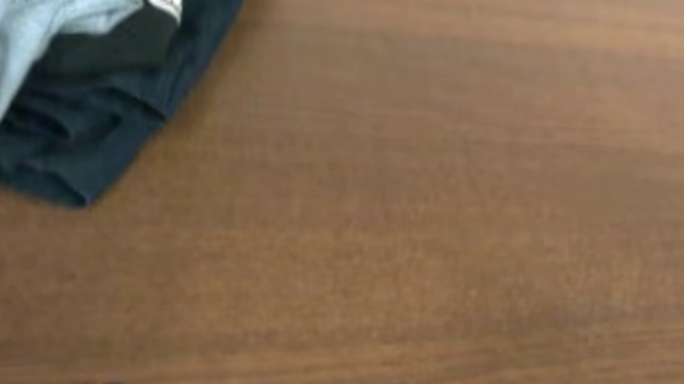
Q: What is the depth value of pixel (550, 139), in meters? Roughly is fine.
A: About 0.38 meters
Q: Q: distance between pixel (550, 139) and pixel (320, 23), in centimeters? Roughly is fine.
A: About 18 centimeters
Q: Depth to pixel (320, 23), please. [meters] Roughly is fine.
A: About 0.43 meters
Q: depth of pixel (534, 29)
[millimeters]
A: About 458 millimeters
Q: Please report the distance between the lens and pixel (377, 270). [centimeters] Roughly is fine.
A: About 30 centimeters
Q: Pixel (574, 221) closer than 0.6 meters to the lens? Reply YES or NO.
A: YES
